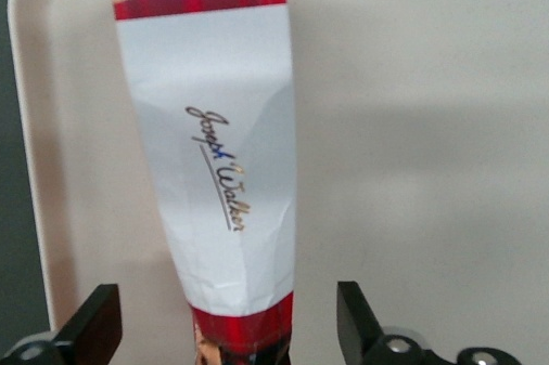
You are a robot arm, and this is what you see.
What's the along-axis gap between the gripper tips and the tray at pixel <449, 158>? ~0.035 m
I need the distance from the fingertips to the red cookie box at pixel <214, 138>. ~0.085 m
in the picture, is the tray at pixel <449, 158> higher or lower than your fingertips higher
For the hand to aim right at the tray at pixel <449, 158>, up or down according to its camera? up
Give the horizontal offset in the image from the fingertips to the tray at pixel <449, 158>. right: 0.101 m
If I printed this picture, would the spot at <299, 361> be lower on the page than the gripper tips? yes
